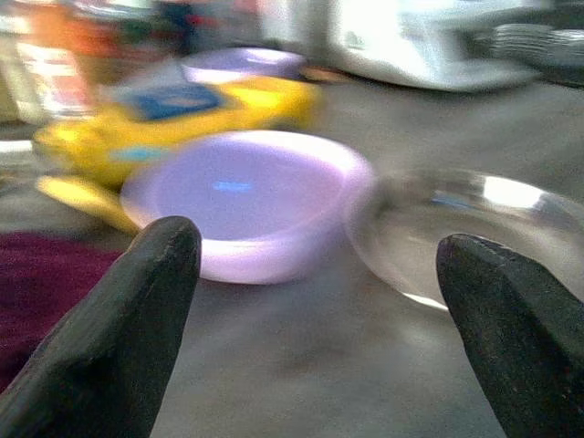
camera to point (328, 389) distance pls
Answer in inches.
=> 7.2 in
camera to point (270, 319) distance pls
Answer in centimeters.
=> 21.8 cm
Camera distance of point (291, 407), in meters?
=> 0.176 m
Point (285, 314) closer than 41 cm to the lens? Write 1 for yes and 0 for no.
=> 1
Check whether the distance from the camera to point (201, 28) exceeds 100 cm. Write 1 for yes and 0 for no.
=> 0
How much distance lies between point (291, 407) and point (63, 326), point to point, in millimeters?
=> 141 mm
